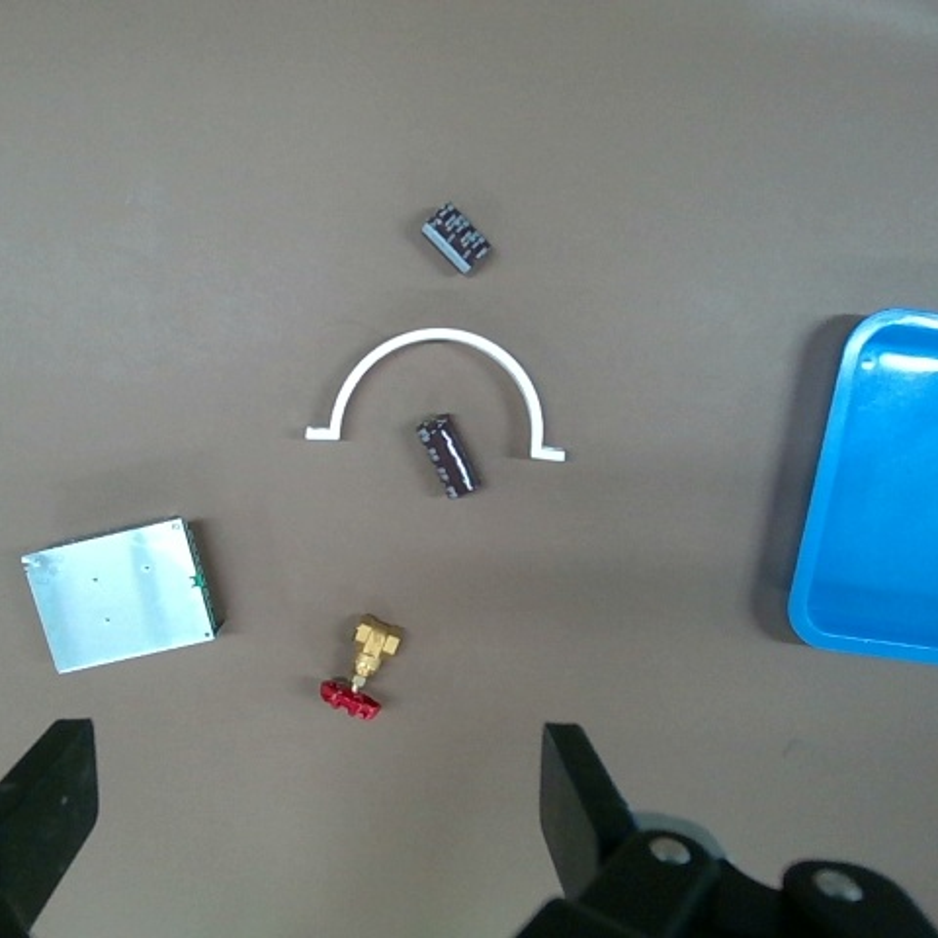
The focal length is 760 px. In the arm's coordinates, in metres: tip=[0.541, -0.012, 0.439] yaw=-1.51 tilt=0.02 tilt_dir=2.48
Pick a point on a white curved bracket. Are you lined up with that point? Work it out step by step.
White curved bracket: pixel (552, 454)
Going straight down, the gripper lands at: (360, 498)
Gap right in the picture ≈ 0.147 m
Gap up in the picture ≈ 0.034 m
Picture right, in the arm's axes = (cos(yaw), sin(yaw)) = (cos(-1.51), sin(-1.51)) = (0.061, -0.998)
Picture up, in the arm's axes = (-sin(yaw), cos(yaw)) = (0.998, 0.061)
Move = gap right × picture right + gap up × picture up = 0.147 × (0.061, -0.998) + 0.034 × (0.998, 0.061) = (0.043, -0.145) m
New position = tip + move = (0.541, -0.012) + (0.043, -0.145) = (0.584, -0.157) m
Length of the move = √(0.043² + (-0.145)²) = 0.151 m
Lined up (within 0.02 m)? 0.151 ≥ 0.02, so no
